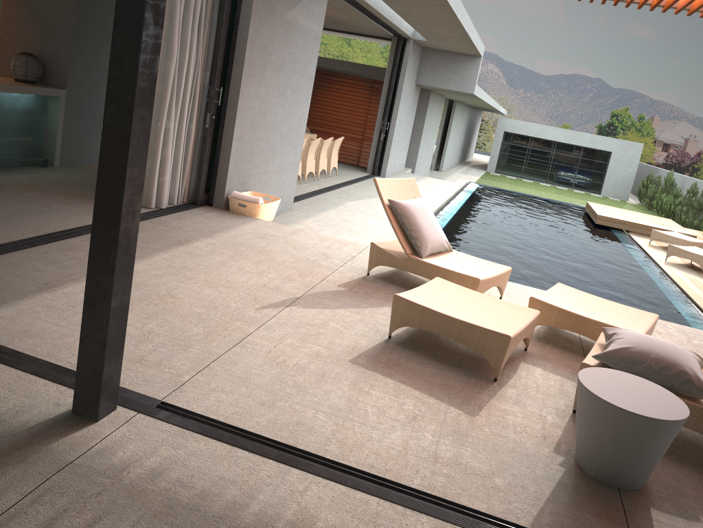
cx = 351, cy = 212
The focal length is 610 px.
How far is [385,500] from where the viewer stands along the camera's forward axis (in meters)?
2.27

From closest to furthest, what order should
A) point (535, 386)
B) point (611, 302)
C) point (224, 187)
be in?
point (535, 386)
point (611, 302)
point (224, 187)

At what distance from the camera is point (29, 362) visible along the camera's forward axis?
2.75 m

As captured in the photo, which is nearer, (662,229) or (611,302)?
(611,302)

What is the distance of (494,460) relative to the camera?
8.90ft

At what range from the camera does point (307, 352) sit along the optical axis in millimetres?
3460

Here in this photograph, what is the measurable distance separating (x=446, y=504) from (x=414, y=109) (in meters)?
14.4

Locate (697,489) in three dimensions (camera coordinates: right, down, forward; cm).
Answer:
(160, 127, 280)

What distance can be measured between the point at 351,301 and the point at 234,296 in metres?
0.87

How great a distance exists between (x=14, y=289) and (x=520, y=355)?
3177 mm

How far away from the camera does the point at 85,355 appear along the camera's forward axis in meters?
2.38

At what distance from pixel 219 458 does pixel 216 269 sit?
2373 mm

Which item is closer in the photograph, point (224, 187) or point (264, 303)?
point (264, 303)

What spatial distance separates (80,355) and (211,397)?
0.65m

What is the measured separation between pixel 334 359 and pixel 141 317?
1142 millimetres

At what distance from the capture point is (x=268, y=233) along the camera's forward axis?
19.6 ft

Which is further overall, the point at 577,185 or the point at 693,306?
the point at 577,185

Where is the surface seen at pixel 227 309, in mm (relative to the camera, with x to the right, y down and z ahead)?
(-790, 612, 3869)

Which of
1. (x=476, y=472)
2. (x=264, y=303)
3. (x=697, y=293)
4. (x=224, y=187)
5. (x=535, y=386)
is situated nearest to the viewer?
(x=476, y=472)

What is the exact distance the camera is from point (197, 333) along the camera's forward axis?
3430 millimetres

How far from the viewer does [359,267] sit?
5392 millimetres

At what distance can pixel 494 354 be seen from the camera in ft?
11.6

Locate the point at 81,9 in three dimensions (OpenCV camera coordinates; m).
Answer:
(-3.08, -2.31, 6.91)
